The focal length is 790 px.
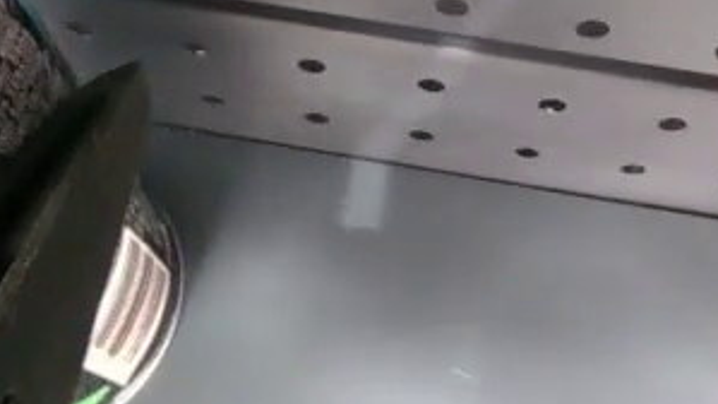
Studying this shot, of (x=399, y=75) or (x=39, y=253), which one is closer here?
(x=39, y=253)

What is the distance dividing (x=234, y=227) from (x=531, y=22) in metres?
0.101

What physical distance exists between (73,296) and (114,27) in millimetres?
88

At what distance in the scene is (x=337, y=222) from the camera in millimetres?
208

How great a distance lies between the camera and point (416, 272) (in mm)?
204

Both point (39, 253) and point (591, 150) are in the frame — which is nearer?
point (39, 253)

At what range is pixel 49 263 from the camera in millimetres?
88

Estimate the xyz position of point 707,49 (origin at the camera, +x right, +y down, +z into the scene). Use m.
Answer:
(0.063, -0.027, 0.136)

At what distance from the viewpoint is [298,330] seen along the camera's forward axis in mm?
199

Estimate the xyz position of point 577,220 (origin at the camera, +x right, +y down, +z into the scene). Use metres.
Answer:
(0.058, 0.005, 0.206)

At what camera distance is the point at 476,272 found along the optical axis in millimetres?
204

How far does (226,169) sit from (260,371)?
0.053 m

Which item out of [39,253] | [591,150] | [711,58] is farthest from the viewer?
[591,150]

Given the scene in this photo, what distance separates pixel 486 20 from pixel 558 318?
90 mm

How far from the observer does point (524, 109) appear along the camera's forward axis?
170 millimetres

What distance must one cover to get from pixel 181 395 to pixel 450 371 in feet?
0.211

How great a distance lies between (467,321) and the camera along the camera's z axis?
0.200 metres

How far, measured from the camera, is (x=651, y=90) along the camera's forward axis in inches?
6.01

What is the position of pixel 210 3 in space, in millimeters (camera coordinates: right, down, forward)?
(-29, -39, 153)

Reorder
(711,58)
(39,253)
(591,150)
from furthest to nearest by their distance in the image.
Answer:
(591,150) → (711,58) → (39,253)

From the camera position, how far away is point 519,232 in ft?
0.676

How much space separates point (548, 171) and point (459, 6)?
2.89 inches

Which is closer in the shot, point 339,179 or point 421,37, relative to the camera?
point 421,37
